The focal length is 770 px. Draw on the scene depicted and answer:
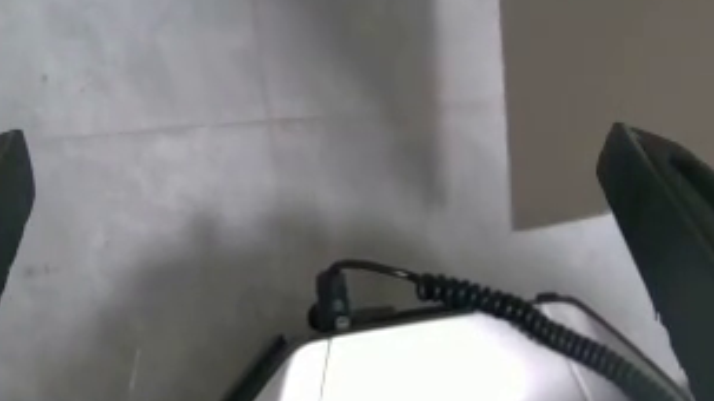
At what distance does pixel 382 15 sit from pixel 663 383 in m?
0.50

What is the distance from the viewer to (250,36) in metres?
0.86

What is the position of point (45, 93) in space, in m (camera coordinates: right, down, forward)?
(-0.332, -0.114, 0.786)

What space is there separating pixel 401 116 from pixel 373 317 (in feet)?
1.16

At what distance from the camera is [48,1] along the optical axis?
799 millimetres

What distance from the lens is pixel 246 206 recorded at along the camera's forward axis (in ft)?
2.73

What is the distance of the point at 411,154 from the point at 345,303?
0.32 metres

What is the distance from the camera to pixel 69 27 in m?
0.80

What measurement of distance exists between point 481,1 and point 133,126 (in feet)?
1.46

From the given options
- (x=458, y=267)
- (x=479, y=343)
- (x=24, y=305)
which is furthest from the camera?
(x=458, y=267)

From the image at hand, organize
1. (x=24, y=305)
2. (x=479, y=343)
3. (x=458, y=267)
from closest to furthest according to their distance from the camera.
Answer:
(x=479, y=343)
(x=24, y=305)
(x=458, y=267)

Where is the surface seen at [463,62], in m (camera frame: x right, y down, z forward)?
(0.122, -0.164, 0.935)

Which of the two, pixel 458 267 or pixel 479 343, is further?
pixel 458 267

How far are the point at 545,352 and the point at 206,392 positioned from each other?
35.0 cm

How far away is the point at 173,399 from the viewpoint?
0.78m

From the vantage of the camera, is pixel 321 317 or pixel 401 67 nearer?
pixel 321 317

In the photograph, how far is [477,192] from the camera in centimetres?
91.3

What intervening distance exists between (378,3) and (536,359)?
1.555 feet

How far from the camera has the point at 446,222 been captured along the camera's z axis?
896 millimetres

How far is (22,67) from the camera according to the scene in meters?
0.78

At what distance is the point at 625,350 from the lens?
0.65 meters

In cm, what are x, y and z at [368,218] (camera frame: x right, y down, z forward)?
(1.0, 1.9, 86.9)
